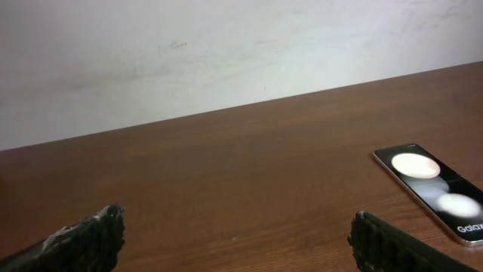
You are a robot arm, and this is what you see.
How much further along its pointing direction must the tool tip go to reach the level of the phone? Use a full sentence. In the pointing direction, the distance still to close between the jaws and the phone is 161 millimeters.
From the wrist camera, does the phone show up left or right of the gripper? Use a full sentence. Relative to the gripper, the phone is on the right.
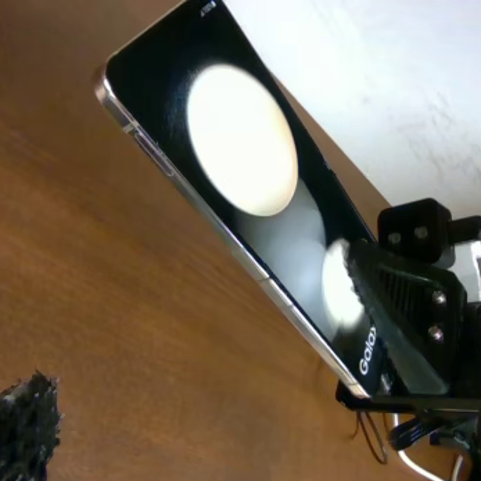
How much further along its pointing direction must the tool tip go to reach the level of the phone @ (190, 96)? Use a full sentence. In the pointing direction, the distance still to close between the jaws and the phone is 76 millimeters.
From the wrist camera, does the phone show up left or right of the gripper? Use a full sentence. Relative to the gripper, the phone is on the left.
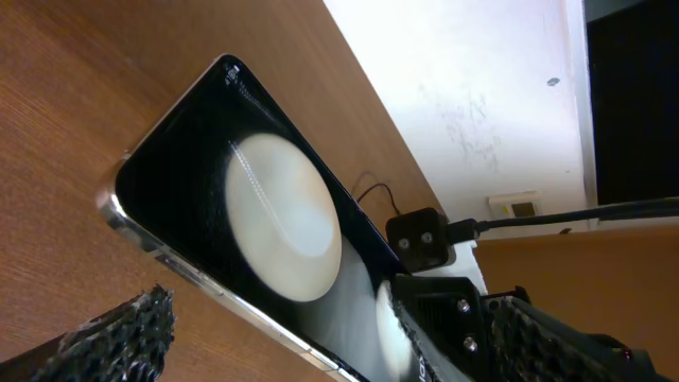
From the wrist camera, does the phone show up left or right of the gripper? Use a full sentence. Relative to the gripper, the phone is on the left.
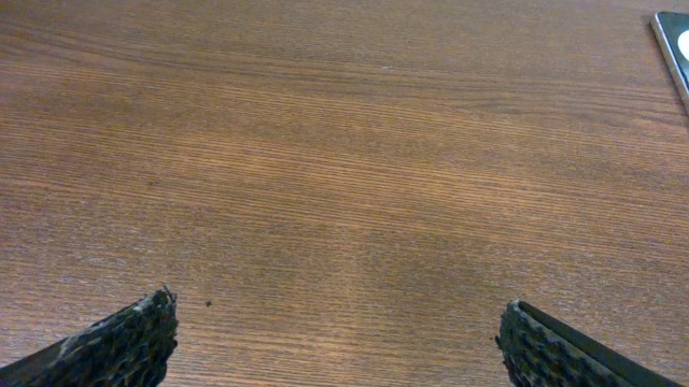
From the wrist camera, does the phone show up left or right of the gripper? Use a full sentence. Relative to the gripper, the phone is on the right.
